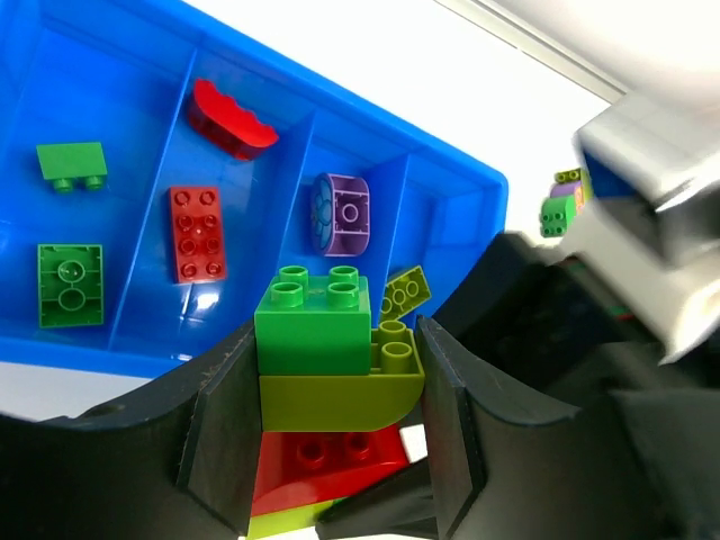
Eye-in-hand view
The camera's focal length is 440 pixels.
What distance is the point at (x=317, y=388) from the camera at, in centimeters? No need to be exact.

12 cm

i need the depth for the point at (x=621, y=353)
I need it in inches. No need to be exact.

5 in

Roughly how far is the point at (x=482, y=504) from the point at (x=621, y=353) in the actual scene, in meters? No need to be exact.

0.09 m

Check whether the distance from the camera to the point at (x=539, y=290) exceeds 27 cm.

no

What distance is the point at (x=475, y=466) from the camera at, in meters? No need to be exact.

0.07 m

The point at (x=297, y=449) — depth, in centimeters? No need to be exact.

15 cm

